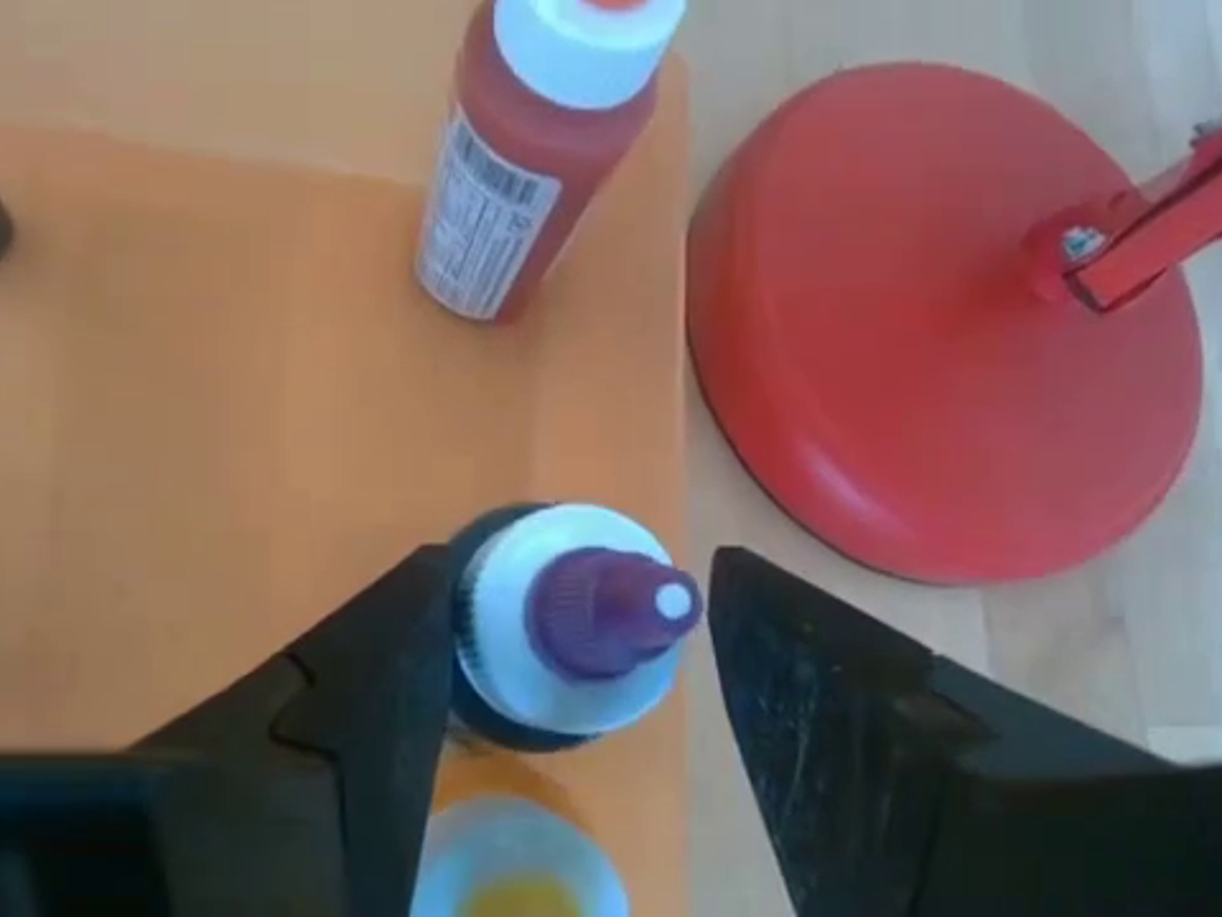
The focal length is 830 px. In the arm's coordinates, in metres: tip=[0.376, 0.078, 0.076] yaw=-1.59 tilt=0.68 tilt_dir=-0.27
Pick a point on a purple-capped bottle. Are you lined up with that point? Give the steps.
Purple-capped bottle: at (589, 620)
Spot straight below the gripper: (594, 599)
Error right in the image ≈ -0.008 m
Error up in the image ≈ -0.005 m
Image right, in the arm's axes = (cos(yaw), sin(yaw)) = (cos(-1.59), sin(-1.59)) = (-0.019, -1.000)
Image up, in the arm's axes = (-sin(yaw), cos(yaw)) = (1.000, -0.019)
Move = error right × image right + error up × image up = -0.008 × (-0.019, -1.000) + (-0.005) × (1.000, -0.019) = (-0.005, 0.008) m
Target = tip + move = (0.376, 0.078) + (-0.005, 0.008) = (0.371, 0.086) m
Distance to move = √((-0.005)² + 0.008²) = 0.009 m
Lined up (within 0.02 m)? 0.009 < 0.02, so yes
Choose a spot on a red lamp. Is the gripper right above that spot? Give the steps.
Red lamp: at (950, 332)
Spot straight below the gripper: (594, 599)
Error right in the image ≈ 0.115 m
Error up in the image ≈ 0.078 m
Image right, in the arm's axes = (cos(yaw), sin(yaw)) = (cos(-1.59), sin(-1.59)) = (-0.019, -1.000)
Image up, in the arm's axes = (-sin(yaw), cos(yaw)) = (1.000, -0.019)
Move = error right × image right + error up × image up = 0.115 × (-0.019, -1.000) + 0.078 × (1.000, -0.019) = (0.076, -0.116) m
Target = tip + move = (0.376, 0.078) + (0.076, -0.116) = (0.452, -0.038) m
Distance to move = √(0.076² + (-0.116)²) = 0.139 m
Lined up (within 0.02 m)? 0.139 ≥ 0.02, so no
